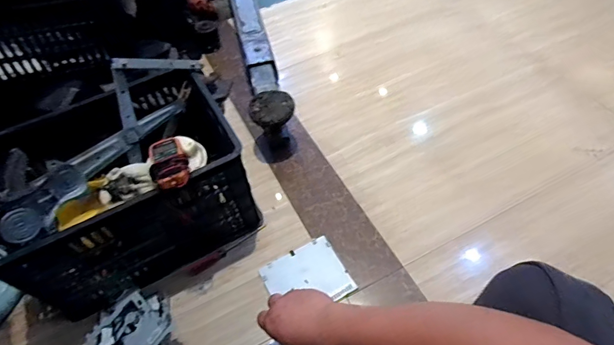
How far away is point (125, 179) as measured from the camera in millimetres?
838

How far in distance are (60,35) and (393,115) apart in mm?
937

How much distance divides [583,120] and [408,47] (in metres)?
0.603

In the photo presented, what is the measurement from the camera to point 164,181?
28.07 inches

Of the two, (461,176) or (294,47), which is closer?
(461,176)

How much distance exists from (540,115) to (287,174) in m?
0.778

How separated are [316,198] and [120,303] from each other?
50.9cm

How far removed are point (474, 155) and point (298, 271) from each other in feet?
1.983

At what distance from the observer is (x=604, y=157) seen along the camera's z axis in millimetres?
1050

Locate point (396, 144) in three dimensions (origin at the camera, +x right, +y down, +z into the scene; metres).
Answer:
(0.259, -0.080, 1.128)

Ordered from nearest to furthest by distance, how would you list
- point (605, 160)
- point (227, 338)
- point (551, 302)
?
point (551, 302)
point (227, 338)
point (605, 160)

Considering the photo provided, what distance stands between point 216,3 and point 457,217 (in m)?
1.362

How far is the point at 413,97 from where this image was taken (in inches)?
48.67

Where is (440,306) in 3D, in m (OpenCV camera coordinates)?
(0.139, 0.139, 0.401)

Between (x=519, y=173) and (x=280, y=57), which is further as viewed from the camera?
(x=280, y=57)

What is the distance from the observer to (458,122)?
1.177 meters

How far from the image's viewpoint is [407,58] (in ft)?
4.593

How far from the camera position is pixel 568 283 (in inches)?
15.28

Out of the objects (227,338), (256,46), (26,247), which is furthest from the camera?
(256,46)

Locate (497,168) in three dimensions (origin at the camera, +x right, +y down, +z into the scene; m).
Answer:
(0.534, -0.012, 1.088)

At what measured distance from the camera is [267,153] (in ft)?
3.798

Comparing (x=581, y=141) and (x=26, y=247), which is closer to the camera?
(x=26, y=247)

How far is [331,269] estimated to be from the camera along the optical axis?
2.945 ft
